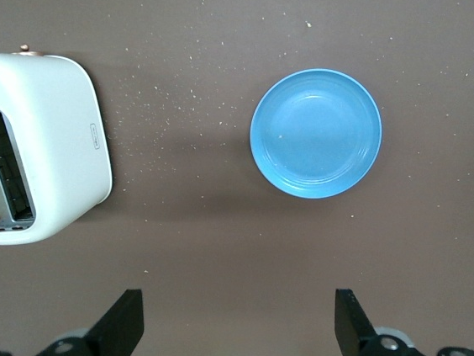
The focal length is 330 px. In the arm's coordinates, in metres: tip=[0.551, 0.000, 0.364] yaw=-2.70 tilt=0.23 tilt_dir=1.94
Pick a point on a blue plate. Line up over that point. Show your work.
Blue plate: at (317, 122)
Where the gripper would land: (257, 141)
Offset right in the picture ≈ 0.092 m
Offset up in the picture ≈ 0.026 m
Picture right, in the arm's axes = (cos(yaw), sin(yaw)) = (cos(-2.70), sin(-2.70)) = (-0.904, -0.427)
Picture up, in the arm's axes = (-sin(yaw), cos(yaw)) = (0.427, -0.904)
Move = offset right × picture right + offset up × picture up = 0.092 × (-0.904, -0.427) + 0.026 × (0.427, -0.904) = (-0.072, -0.063) m
Target = tip + move = (0.551, 0.000) + (-0.072, -0.063) = (0.479, -0.063) m
Distance to move = √((-0.072)² + (-0.063)²) = 0.096 m
Lined up before the move (within 0.02 m)? 0.096 ≥ 0.02, so no
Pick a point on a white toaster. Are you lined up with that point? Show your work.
White toaster: at (50, 165)
Where the gripper would land: (257, 141)
Offset right in the picture ≈ -0.239 m
Offset up in the picture ≈ 0.005 m (as if seen from straight overhead; perspective puts the point's pixel below the landing spot)
Picture right, in the arm's axes = (cos(yaw), sin(yaw)) = (cos(-2.70), sin(-2.70)) = (-0.904, -0.427)
Picture up, in the arm's axes = (-sin(yaw), cos(yaw)) = (0.427, -0.904)
Move = offset right × picture right + offset up × picture up = -0.239 × (-0.904, -0.427) + 0.005 × (0.427, -0.904) = (0.218, 0.098) m
Target = tip + move = (0.551, 0.000) + (0.218, 0.098) = (0.769, 0.098) m
Distance to move = √(0.218² + 0.098²) = 0.239 m
Lined up (within 0.02 m)? 0.239 ≥ 0.02, so no
